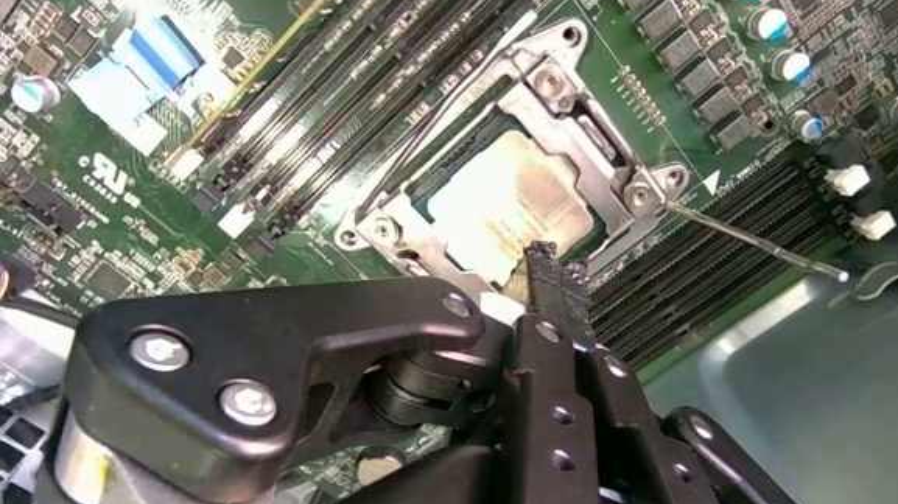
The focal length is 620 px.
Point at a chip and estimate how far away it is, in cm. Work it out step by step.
Location: (659, 24)
Edges: (643, 33), (678, 9)
Apparent size = √((678 - 643)² + (33 - 9)²) = 42 px
Real size ≈ 1.1 cm
Depth = focal length × real size / apparent size = 620 × 1.1 / 42 = 16.2 cm
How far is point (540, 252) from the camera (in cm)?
16.0
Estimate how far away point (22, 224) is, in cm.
20.1
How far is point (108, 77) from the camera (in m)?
0.172
